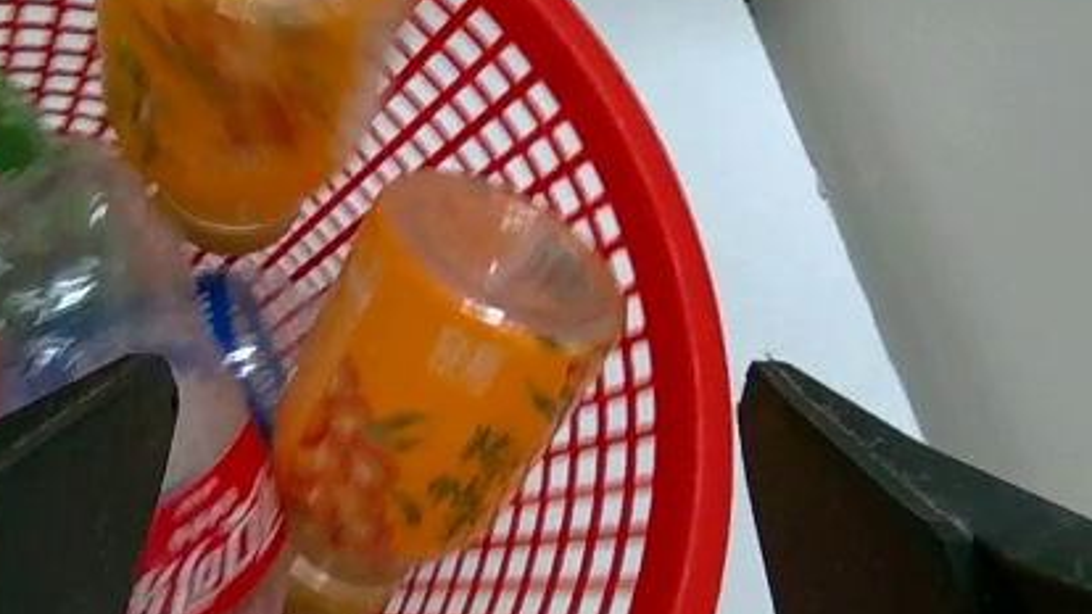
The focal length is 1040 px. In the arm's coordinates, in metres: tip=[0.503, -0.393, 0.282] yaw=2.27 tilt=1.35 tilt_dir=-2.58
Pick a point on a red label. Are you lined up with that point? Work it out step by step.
Red label: pixel (220, 533)
Where the gripper would land if it went straight down: (224, 507)
Gap right in the picture ≈ 0.000 m
Gap up in the picture ≈ -0.006 m
Picture right, in the arm's axes = (cos(yaw), sin(yaw)) = (cos(2.27), sin(2.27)) = (-0.644, 0.765)
Picture up, in the arm's axes = (-sin(yaw), cos(yaw)) = (-0.765, -0.644)
Move = gap right × picture right + gap up × picture up = 0.000 × (-0.644, 0.765) + (-0.006) × (-0.765, -0.644) = (0.005, 0.004) m
New position = tip + move = (0.503, -0.393) + (0.005, 0.004) = (0.508, -0.389) m
Length of the move = √(0.005² + 0.004²) = 0.006 m
Lined up (within 0.02 m)? 0.006 < 0.02, so yes
